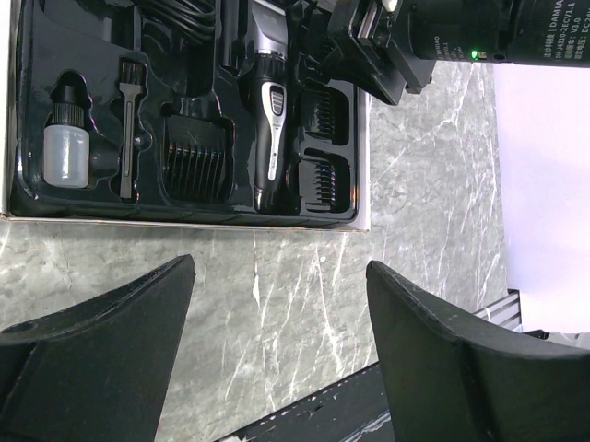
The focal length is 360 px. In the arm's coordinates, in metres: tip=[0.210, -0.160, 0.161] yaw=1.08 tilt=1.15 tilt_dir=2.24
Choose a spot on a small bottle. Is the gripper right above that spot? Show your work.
Small bottle: at (66, 149)
Going straight down, the gripper lands at: (146, 261)
Error right in the picture ≈ -0.065 m
Error up in the picture ≈ 0.058 m
Picture right, in the arm's axes = (cos(yaw), sin(yaw)) = (cos(1.08), sin(1.08)) = (0.471, 0.882)
Picture up, in the arm's axes = (-sin(yaw), cos(yaw)) = (-0.882, 0.471)
Move = error right · picture right + error up · picture up = -0.065 · (0.471, 0.882) + 0.058 · (-0.882, 0.471) = (-0.082, -0.030) m
New position = tip + move = (0.210, -0.160) + (-0.082, -0.030) = (0.128, -0.190) m
Length of the move = √((-0.082)² + (-0.030)²) = 0.087 m
Lined up (within 0.02 m)? 0.087 ≥ 0.02, so no
